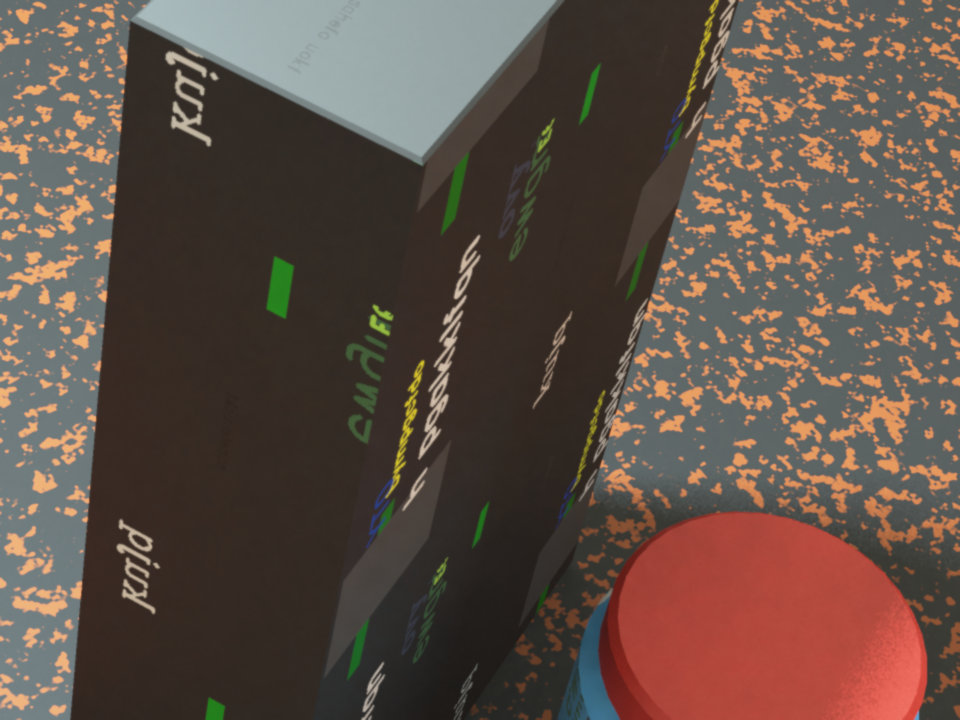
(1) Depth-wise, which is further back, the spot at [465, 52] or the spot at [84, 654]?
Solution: the spot at [84, 654]
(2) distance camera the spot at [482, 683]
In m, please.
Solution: 0.742 metres
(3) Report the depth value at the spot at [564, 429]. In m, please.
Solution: 0.680 metres
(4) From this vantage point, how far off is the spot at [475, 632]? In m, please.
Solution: 0.698 metres
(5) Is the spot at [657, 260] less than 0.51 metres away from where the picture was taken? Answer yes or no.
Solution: no
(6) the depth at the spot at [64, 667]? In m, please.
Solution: 0.734 metres
